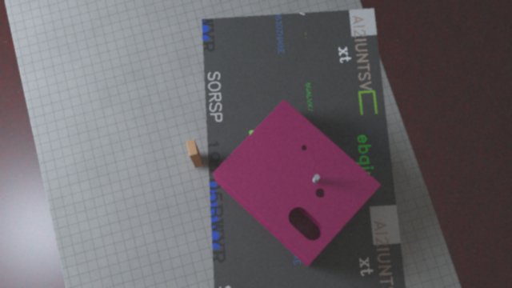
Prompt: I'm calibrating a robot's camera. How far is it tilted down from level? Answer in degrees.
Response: 76

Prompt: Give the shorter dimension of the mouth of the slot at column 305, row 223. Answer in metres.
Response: 0.032

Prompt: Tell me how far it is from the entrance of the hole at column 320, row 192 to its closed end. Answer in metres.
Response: 0.010

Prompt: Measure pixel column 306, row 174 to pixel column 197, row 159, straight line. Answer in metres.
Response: 0.178

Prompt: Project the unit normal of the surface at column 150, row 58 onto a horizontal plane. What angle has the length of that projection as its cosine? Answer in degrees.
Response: 90

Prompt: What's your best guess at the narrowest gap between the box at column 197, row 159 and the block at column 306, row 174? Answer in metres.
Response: 0.035

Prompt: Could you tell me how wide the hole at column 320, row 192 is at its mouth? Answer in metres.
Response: 0.015

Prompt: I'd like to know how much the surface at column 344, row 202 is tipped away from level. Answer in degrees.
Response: 0

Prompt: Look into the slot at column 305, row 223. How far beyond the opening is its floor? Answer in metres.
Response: 0.044

